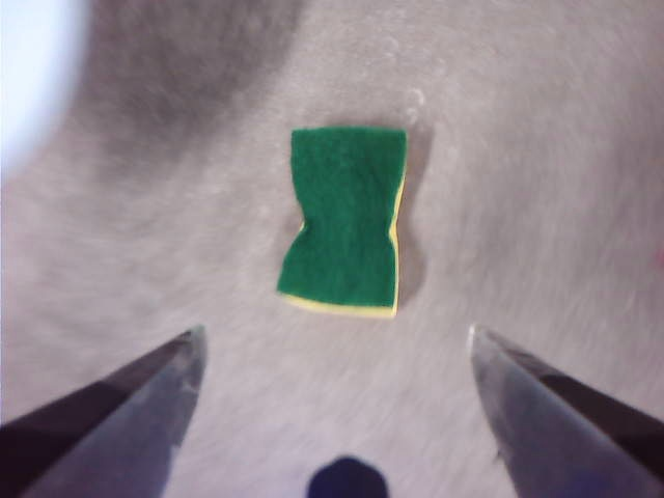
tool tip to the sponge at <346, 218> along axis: 0.129 m
